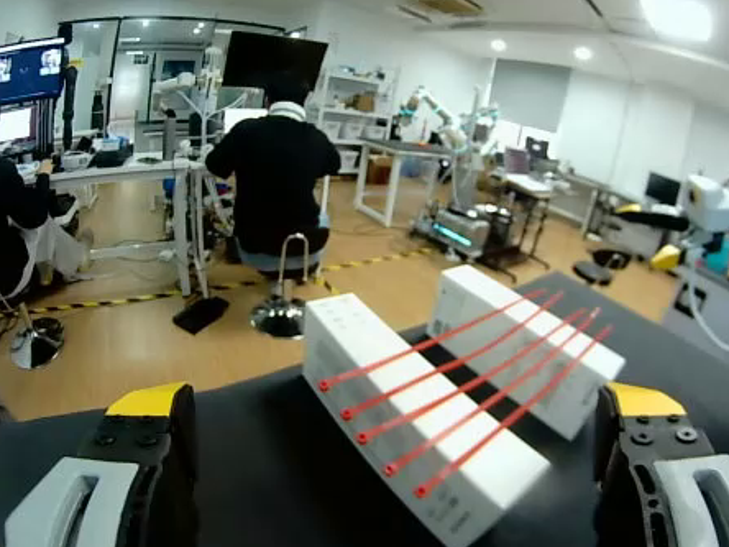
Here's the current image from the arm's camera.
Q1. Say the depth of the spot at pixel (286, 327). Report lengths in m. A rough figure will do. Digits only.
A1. 1.7

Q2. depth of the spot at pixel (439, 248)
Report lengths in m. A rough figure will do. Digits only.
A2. 3.0

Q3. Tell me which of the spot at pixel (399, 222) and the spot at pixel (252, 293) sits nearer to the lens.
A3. spot at pixel (252, 293)

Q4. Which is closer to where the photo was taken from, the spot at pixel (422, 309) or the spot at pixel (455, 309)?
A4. spot at pixel (455, 309)

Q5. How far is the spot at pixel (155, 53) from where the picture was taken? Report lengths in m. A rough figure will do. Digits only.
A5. 3.9

